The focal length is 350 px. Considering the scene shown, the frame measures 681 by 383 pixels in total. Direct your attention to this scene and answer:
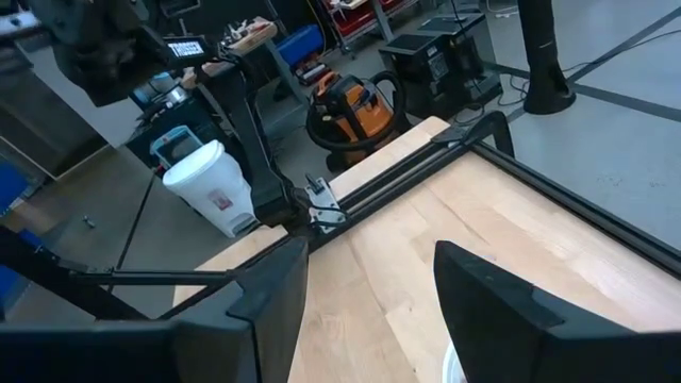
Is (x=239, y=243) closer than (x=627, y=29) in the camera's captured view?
Yes

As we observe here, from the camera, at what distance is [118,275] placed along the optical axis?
1.932 feet

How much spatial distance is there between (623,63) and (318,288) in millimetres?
2274

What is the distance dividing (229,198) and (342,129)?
3.031 ft

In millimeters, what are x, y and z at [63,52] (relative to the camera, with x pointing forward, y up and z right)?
(295, 122, -241)

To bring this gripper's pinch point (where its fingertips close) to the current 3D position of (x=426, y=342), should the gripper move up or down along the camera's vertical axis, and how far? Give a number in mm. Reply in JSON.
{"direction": "down", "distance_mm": 177}

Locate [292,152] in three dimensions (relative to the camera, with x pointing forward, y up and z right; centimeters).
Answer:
(299.7, 35.3, -43.9)

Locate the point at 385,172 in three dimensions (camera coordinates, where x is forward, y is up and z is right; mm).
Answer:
(728, 43, 91)

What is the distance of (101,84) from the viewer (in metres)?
0.352

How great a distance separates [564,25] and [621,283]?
2825mm

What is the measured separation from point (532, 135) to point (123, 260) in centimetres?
340.1

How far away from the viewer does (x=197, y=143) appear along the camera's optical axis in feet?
8.236

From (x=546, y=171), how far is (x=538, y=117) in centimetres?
46.6

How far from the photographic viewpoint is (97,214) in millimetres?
4397

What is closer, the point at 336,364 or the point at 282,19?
the point at 336,364

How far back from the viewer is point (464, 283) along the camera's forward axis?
0.279ft

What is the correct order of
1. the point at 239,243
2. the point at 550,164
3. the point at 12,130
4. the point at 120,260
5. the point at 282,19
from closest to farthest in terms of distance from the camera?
1. the point at 239,243
2. the point at 550,164
3. the point at 120,260
4. the point at 282,19
5. the point at 12,130

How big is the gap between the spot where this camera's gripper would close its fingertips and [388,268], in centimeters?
47.4

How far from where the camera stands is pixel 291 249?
94 mm

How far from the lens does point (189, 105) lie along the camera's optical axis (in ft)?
8.034

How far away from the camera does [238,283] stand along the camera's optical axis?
0.072m

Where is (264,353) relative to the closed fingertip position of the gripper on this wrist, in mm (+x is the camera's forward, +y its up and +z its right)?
(-46, -11, -25)

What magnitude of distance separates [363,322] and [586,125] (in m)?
1.790

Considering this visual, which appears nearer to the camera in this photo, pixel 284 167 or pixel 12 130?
pixel 284 167

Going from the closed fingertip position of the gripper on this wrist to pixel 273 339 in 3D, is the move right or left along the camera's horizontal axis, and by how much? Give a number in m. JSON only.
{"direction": "left", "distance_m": 0.024}

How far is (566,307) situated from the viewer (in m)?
0.065

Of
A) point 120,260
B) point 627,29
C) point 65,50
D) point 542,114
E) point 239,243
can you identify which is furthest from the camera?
point 120,260
